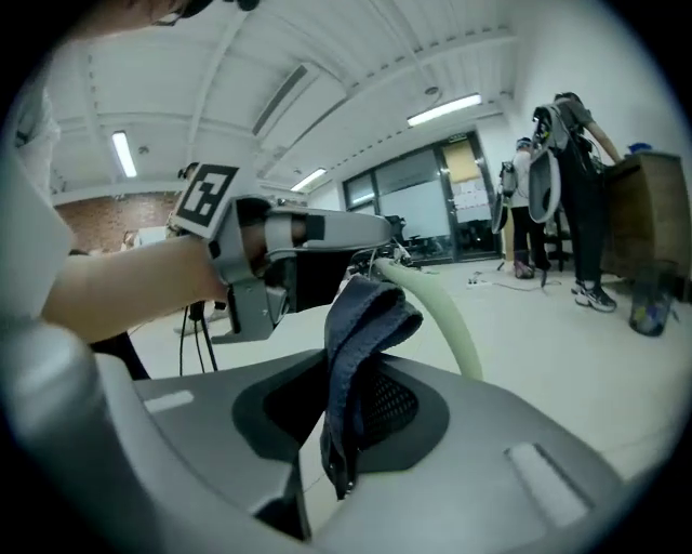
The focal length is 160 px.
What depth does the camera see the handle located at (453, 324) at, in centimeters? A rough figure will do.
Close to 9 cm.

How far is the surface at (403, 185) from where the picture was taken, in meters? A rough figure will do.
3.32 m, roughly.

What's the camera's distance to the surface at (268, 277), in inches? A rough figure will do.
Close to 5 in.

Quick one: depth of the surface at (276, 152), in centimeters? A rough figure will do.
Estimated at 279 cm.

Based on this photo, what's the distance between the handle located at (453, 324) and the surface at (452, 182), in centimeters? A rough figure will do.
Estimated: 370 cm.

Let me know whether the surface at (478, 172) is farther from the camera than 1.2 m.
yep

